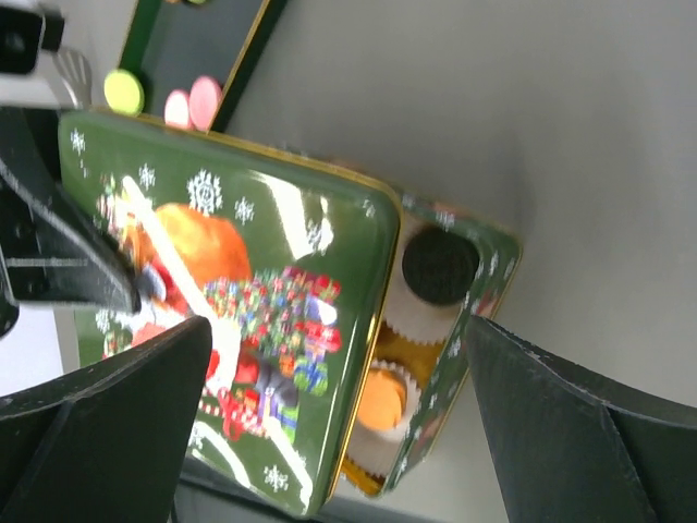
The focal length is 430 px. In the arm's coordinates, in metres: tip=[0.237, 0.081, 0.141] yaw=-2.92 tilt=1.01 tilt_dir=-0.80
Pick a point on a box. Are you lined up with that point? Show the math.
Box: pixel (274, 244)
Going straight down, the gripper lands at: (360, 317)
Offset right in the image ≈ -0.033 m
Offset up in the image ≈ 0.027 m
Image right, in the arm's axes = (cos(yaw), sin(yaw)) = (cos(-2.92), sin(-2.92)) = (-0.976, -0.220)
Image up, in the arm's axes = (-sin(yaw), cos(yaw)) = (0.220, -0.976)
Move = offset right × image right + offset up × image up = -0.033 × (-0.976, -0.220) + 0.027 × (0.220, -0.976) = (0.038, -0.019) m
New position = tip + move = (0.237, 0.081) + (0.038, -0.019) = (0.275, 0.062) m
Distance to move = √(0.038² + (-0.019)²) = 0.042 m
Lined up (within 0.02 m)? 0.042 ≥ 0.02, so no
